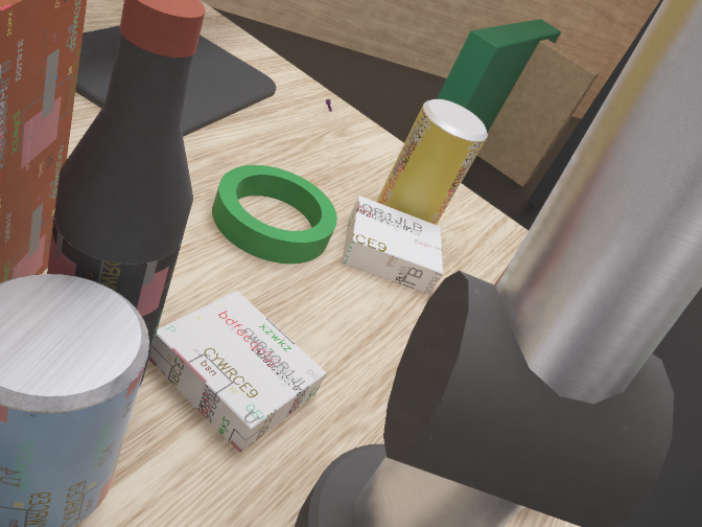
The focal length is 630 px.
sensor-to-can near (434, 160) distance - 0.57 metres
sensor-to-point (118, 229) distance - 0.29 metres
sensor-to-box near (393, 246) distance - 0.56 metres
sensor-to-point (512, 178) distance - 2.55 metres
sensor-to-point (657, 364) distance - 0.26 metres
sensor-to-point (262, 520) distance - 0.36 metres
